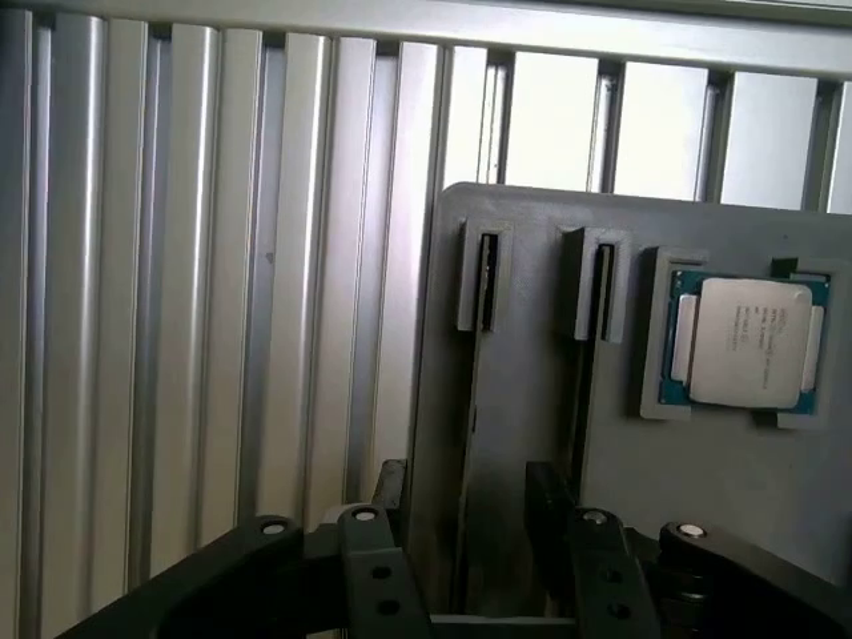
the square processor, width 5.1 cm
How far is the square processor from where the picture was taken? 17.0 cm
